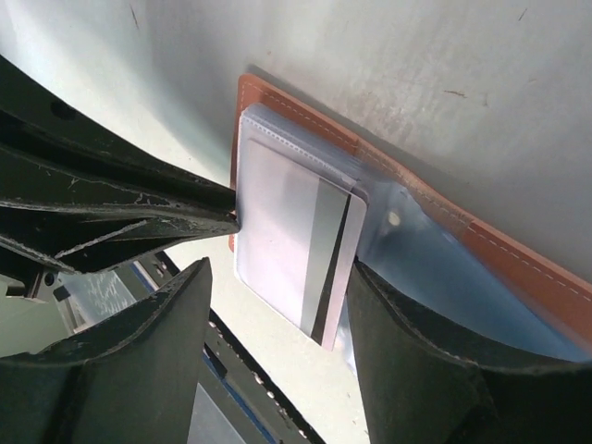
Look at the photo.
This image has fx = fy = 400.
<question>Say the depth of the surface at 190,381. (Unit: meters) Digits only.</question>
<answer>0.115</answer>
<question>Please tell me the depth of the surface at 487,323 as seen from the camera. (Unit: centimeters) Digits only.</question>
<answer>12.0</answer>
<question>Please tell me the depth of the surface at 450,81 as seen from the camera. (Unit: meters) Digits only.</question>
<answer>0.105</answer>
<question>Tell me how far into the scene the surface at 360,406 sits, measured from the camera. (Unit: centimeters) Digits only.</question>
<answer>20.7</answer>
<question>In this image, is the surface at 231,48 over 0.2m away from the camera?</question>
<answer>No</answer>
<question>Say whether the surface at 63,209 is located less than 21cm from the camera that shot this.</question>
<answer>Yes</answer>
